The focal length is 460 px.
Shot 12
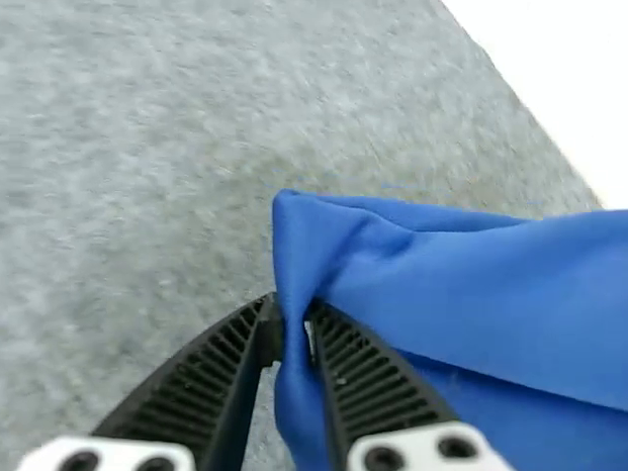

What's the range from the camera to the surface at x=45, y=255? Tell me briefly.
It's roughly 20.9 centimeters from the lens.

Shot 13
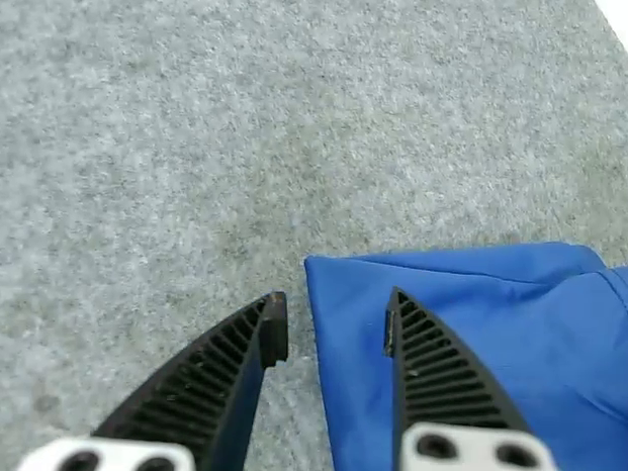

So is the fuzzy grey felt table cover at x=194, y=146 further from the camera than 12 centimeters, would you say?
Yes.

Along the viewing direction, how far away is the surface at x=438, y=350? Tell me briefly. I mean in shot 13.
I'd estimate 10.5 centimeters.

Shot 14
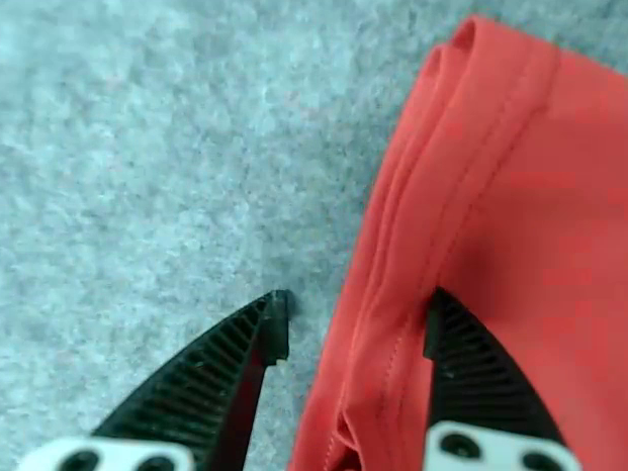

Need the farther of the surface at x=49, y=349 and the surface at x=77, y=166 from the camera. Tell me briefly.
The surface at x=49, y=349 lies farther out.

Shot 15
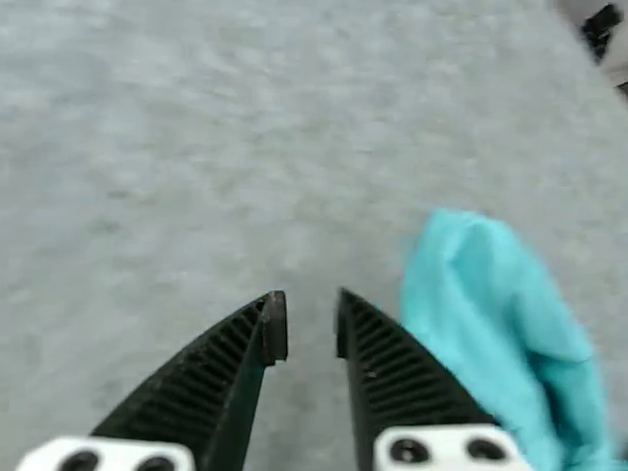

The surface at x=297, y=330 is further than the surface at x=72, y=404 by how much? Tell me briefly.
Approximately 3.9 centimeters.

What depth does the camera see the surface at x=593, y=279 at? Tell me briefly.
Estimated at 28.0 centimeters.

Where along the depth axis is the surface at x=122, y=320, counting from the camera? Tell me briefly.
Its depth is about 17.0 centimeters.

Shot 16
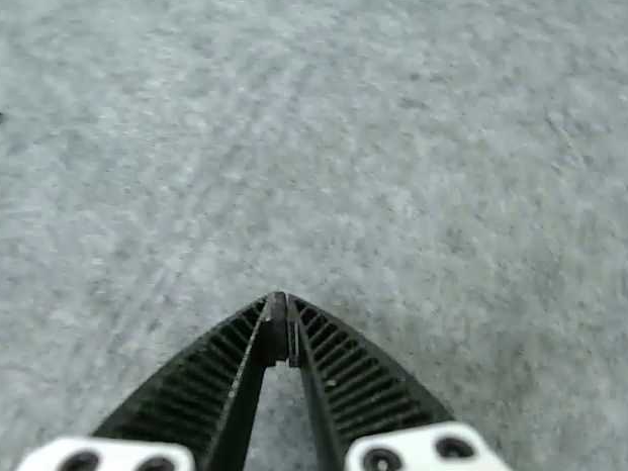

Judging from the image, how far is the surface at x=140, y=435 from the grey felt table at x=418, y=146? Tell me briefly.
Somewhere around 14.1 centimeters.

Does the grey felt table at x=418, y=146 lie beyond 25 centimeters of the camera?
No.

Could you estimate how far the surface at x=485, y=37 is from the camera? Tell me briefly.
About 19.7 centimeters.

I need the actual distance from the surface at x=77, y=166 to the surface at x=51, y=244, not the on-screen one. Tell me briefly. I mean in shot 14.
2.2 centimeters or so.

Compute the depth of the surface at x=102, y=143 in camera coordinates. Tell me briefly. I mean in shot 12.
I'd say 24.2 centimeters.

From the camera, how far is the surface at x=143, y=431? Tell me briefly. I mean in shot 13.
It's roughly 8.1 centimeters from the lens.

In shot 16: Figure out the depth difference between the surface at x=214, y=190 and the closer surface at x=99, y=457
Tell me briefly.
It's 10.0 centimeters deeper.

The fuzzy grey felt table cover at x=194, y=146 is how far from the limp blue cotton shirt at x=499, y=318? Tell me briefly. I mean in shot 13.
Straight line: 17.3 centimeters.

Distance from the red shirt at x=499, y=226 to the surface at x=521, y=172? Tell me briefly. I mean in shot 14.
I'd say 1.4 centimeters.

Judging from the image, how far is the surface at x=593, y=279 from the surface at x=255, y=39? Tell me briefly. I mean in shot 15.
Looks like 23.7 centimeters.

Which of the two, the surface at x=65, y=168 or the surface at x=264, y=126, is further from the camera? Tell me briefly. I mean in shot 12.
The surface at x=264, y=126 is further away.

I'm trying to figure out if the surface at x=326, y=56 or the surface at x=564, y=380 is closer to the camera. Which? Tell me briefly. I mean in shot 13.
The surface at x=564, y=380, it seems.

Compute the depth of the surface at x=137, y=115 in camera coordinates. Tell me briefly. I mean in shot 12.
The depth is 25.6 centimeters.

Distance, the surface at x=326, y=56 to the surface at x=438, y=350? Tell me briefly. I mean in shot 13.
22.7 centimeters or so.

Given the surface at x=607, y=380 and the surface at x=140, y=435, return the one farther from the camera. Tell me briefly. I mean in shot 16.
I think the surface at x=607, y=380.

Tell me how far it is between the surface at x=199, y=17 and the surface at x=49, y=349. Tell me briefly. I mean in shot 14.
Around 9.5 centimeters, point to point.

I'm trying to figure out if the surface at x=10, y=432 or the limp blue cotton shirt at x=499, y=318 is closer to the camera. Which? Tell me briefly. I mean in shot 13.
The surface at x=10, y=432 is nearer the lens.

